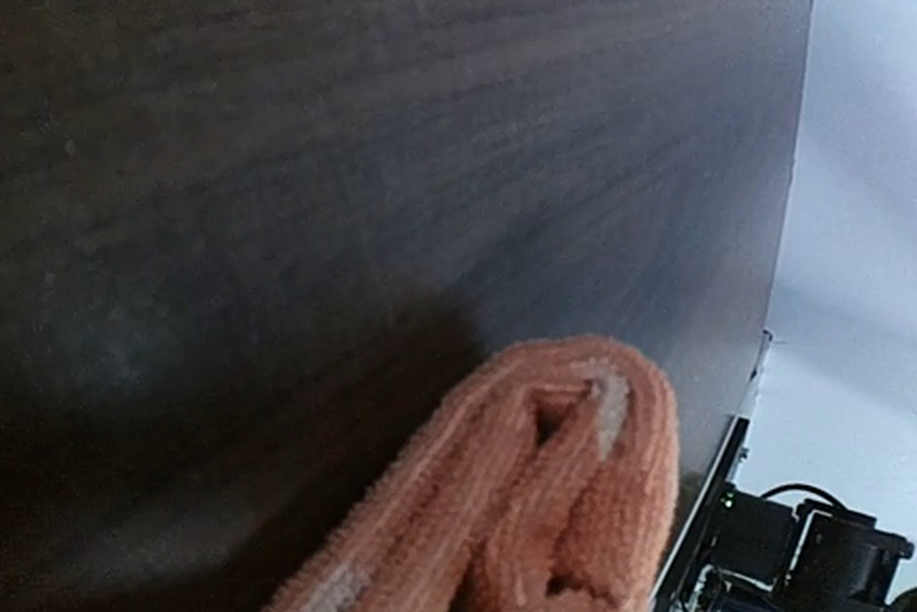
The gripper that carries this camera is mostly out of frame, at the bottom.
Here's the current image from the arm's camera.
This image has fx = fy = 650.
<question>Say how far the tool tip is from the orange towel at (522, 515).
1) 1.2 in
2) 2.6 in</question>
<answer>1) 1.2 in</answer>
